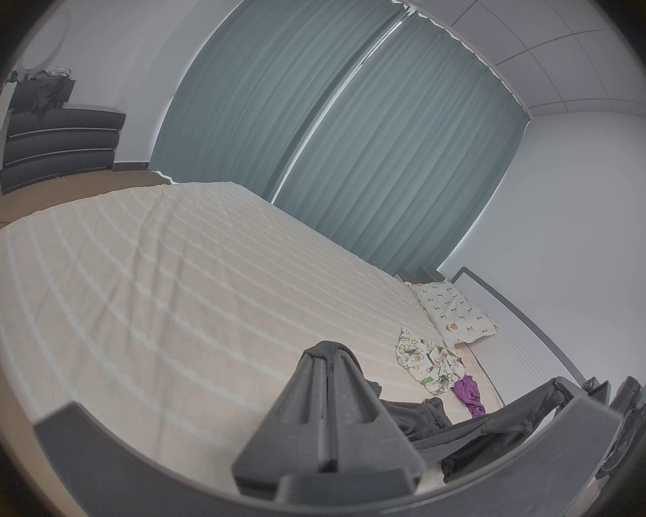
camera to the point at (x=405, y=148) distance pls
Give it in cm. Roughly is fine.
approx. 135 cm
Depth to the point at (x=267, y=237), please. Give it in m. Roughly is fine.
approx. 0.80 m
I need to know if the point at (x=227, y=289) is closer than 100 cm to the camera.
yes
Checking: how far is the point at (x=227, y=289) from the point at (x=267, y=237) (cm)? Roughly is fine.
approx. 42 cm
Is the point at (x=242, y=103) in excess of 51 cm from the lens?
yes
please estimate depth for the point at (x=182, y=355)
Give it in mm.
approx. 239 mm
